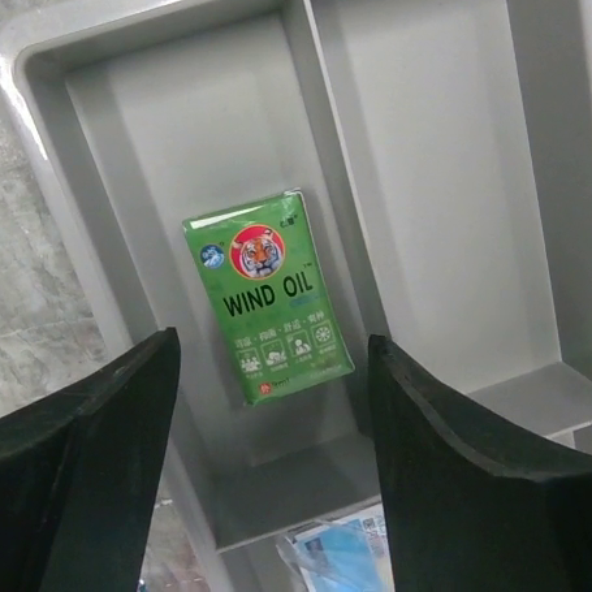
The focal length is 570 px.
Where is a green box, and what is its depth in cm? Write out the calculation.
Location: (251, 246)
Opposite edges: (240, 206), (296, 390)
Size in pixels = √((296 − 240)² + (390 − 206)²) = 192 px
Actual size ≈ 5.6 cm
Depth = focal length × actual size / size in pixels = 570 × 5.6 / 192 = 16.6 cm
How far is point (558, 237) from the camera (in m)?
0.18
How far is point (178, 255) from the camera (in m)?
0.17
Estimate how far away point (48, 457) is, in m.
0.07
